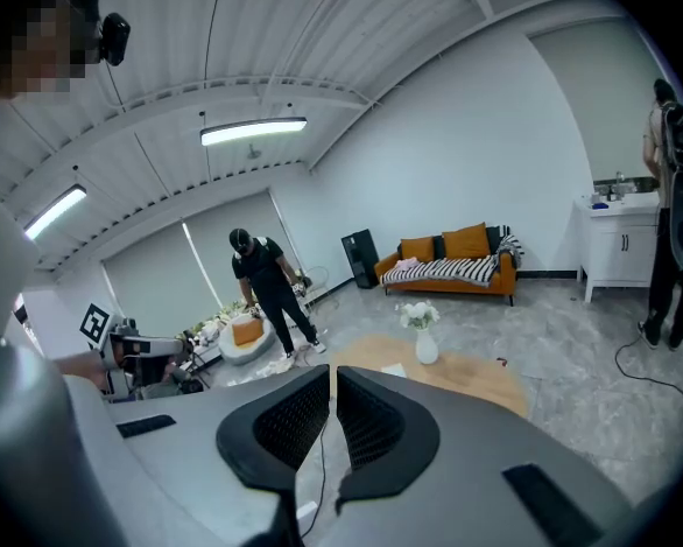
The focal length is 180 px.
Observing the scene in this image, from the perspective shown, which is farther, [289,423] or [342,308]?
[342,308]

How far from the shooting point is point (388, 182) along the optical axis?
2.453 m

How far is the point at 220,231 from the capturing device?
2.756m

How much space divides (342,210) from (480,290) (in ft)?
9.145

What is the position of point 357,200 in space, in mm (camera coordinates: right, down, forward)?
(289, -1327, 3058)

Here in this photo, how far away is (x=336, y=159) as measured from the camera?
296.0 centimetres

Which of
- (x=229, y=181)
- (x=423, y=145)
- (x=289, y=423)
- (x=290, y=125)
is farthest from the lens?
(x=229, y=181)

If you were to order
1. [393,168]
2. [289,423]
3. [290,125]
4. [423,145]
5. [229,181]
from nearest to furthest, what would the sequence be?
[289,423]
[290,125]
[423,145]
[393,168]
[229,181]

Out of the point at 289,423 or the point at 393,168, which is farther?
the point at 393,168

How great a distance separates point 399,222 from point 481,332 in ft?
6.298

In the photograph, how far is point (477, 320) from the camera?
1.388 meters

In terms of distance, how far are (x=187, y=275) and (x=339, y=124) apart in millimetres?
3584

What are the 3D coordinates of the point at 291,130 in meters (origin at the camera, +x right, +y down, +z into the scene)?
(-0.573, -1.726, 1.740)

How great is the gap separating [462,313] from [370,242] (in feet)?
6.612

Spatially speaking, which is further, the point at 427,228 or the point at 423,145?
the point at 427,228

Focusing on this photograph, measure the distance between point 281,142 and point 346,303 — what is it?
9.513 feet

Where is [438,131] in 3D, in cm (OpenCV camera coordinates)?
(115.7, -167.9, 162.5)

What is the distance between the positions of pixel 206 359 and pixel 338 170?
13.590ft

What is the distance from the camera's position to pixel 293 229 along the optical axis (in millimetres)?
3373

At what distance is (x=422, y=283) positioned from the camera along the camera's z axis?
2000 millimetres

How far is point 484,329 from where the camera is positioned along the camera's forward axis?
125.2cm

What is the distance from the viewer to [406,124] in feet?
6.064

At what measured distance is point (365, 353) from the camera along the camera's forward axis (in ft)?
3.211
